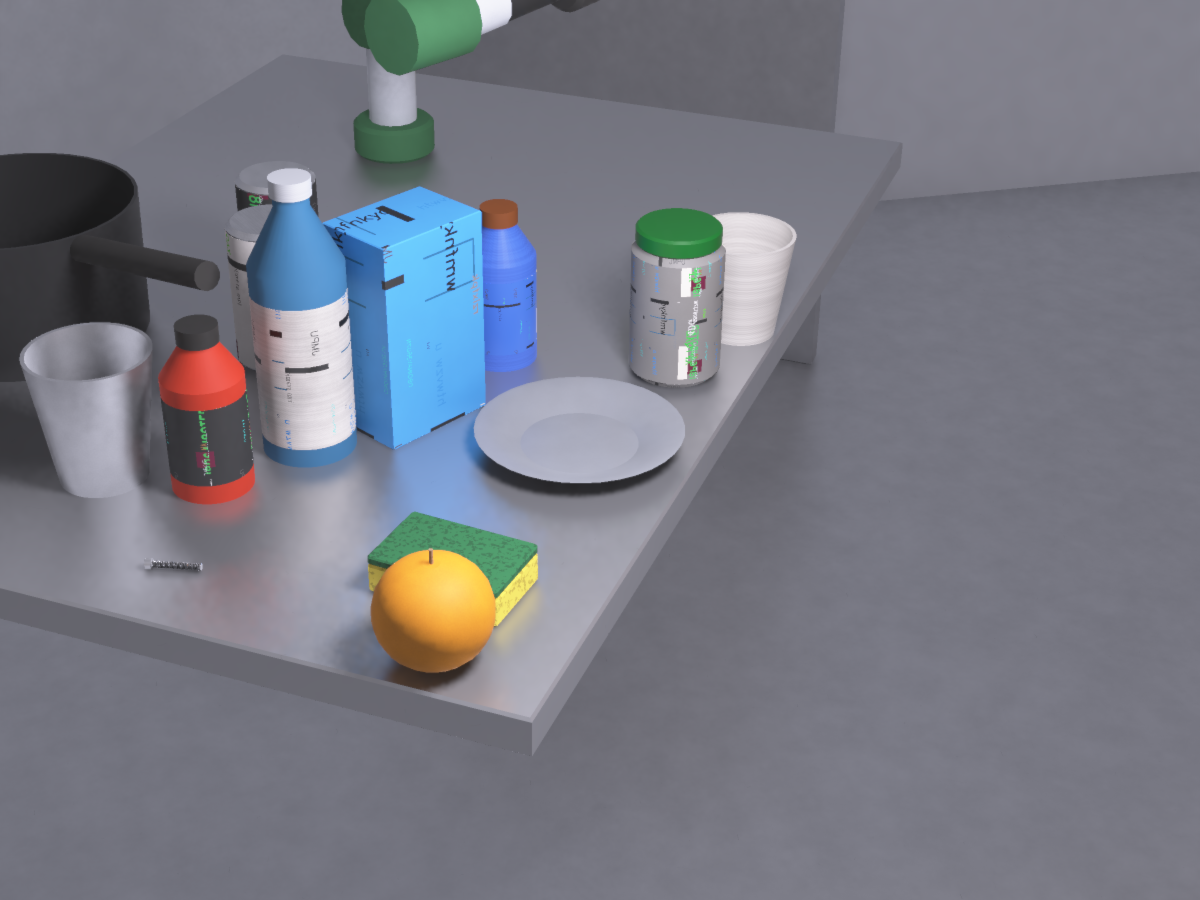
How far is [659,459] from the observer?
1329 mm

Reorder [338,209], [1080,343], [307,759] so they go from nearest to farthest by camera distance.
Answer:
[338,209]
[307,759]
[1080,343]

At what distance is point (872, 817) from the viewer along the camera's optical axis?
7.730 ft

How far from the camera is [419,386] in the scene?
1.361 m

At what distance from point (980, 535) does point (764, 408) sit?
0.513m

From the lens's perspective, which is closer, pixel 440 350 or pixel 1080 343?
pixel 440 350

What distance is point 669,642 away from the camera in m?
2.672

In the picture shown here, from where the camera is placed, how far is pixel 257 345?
130.9 centimetres

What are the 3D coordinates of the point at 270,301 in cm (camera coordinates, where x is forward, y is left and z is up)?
(127.8, 23.0, 10.4)

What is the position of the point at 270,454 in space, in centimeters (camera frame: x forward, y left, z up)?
(135.2, 24.4, -0.3)

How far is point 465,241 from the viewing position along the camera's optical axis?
4.401 feet

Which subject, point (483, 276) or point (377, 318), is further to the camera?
point (483, 276)

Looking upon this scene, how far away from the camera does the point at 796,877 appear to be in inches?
89.03

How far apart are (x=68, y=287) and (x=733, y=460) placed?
1812 millimetres

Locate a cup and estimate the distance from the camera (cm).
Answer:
[93, 411], 125.8 cm

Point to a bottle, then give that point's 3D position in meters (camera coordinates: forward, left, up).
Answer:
(507,289), at (1.437, 0.073, 0.126)

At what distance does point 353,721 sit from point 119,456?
1274 mm

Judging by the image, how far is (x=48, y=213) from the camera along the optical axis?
62.33 inches

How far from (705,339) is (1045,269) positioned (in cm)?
251.4
